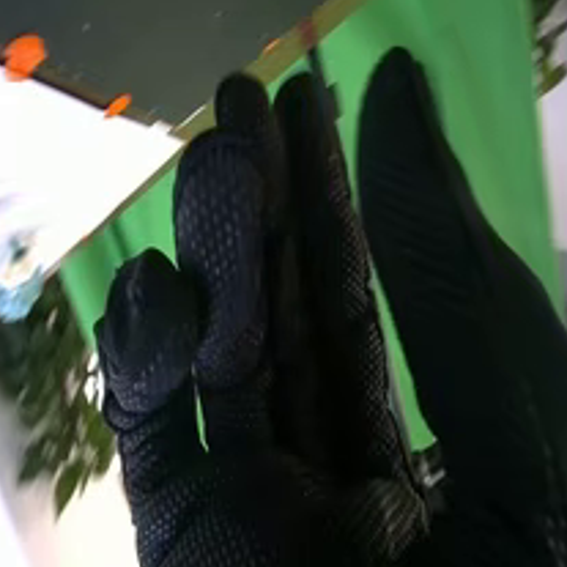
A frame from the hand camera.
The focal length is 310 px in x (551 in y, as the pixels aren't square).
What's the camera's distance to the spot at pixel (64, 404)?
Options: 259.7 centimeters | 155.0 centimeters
259.7 centimeters
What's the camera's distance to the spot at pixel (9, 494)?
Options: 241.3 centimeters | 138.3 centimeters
241.3 centimeters
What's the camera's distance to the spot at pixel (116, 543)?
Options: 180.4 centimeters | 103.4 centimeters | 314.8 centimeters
314.8 centimeters
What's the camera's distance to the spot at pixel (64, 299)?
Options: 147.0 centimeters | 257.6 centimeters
257.6 centimeters
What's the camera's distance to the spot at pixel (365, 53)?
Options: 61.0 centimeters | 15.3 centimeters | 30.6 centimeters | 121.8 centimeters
121.8 centimeters
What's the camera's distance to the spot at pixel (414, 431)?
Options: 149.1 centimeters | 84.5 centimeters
149.1 centimeters
